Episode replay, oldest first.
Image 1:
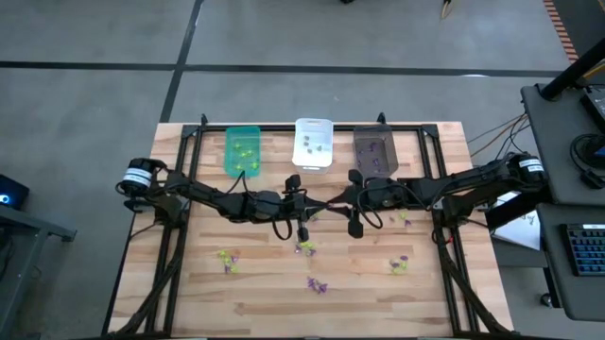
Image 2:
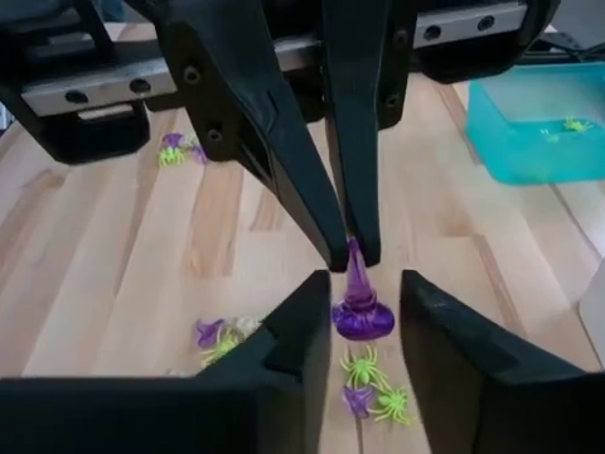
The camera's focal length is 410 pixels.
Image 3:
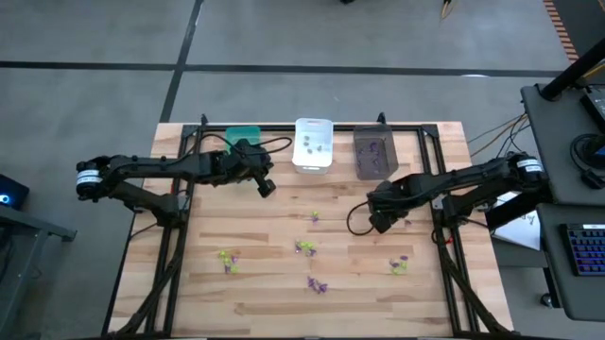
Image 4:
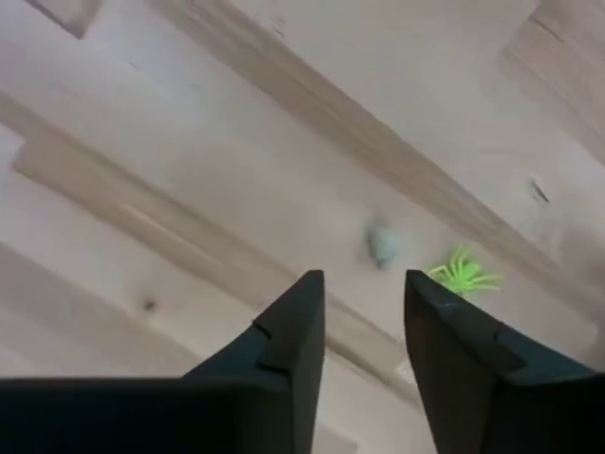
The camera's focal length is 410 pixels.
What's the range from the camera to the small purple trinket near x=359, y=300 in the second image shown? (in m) 0.098 meters
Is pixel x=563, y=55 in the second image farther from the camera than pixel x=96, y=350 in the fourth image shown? yes
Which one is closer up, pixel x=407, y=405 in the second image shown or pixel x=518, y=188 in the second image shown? pixel x=407, y=405 in the second image shown
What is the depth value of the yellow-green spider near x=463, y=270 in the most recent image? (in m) 0.176 meters
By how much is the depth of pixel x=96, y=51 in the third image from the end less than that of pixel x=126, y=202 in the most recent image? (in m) 0.039 meters
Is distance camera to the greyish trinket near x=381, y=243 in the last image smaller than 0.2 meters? yes
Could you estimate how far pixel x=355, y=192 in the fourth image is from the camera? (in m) 0.168 meters
